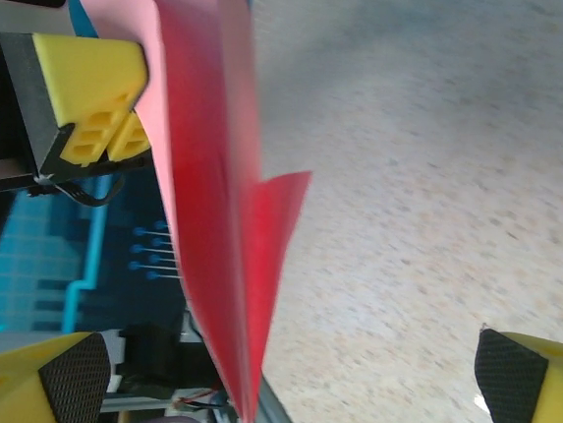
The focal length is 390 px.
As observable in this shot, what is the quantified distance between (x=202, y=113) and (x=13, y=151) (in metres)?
0.114

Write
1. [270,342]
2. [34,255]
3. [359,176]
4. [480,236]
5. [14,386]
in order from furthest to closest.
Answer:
[34,255] → [270,342] → [359,176] → [480,236] → [14,386]

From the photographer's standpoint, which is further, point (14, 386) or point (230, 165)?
point (230, 165)

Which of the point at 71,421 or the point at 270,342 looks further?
the point at 270,342

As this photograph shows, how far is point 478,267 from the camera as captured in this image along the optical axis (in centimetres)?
20.8

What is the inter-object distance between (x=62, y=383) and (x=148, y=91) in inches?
4.21

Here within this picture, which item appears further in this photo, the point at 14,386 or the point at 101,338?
the point at 101,338

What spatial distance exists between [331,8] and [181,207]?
370mm

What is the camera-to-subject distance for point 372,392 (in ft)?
0.893

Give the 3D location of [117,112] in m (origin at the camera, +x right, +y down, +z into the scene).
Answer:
(-0.066, -0.040, 0.155)

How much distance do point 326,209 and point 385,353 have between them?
0.145 metres

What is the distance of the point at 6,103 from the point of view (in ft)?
0.577

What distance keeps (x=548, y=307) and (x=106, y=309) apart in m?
0.816

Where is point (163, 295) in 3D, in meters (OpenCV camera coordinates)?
(-0.258, 0.184, 0.847)

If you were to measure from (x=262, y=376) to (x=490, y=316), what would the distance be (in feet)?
1.022

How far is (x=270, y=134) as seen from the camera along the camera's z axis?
533 millimetres

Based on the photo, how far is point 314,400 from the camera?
339 mm

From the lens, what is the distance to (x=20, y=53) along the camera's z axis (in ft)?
0.489

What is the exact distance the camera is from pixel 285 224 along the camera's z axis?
0.432 feet

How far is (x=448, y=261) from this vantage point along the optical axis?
228 mm

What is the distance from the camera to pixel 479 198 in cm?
21.4

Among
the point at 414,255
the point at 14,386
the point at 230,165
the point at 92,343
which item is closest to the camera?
the point at 14,386

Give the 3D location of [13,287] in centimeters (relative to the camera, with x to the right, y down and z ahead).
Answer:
(-51.3, 14.6, 73.7)
